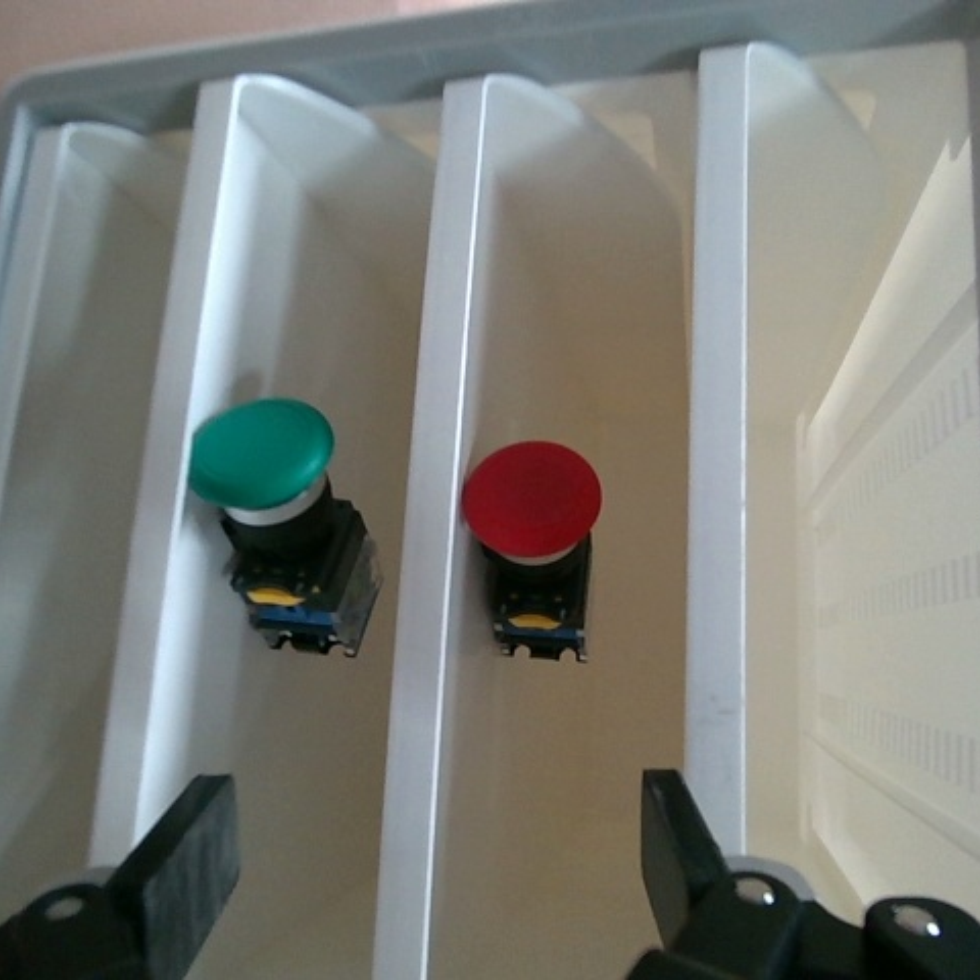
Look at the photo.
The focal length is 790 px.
<question>False or true: from the camera, it is false that the red-capped button at (x=533, y=499) is right of the green-capped button at (x=262, y=454)?</question>
<answer>False</answer>
<question>Which direction should the green-capped button at (x=262, y=454) be nudged, right or left, to bring it sideways toward the red-capped button at (x=533, y=499) in the picture?</question>
<answer>Right</answer>
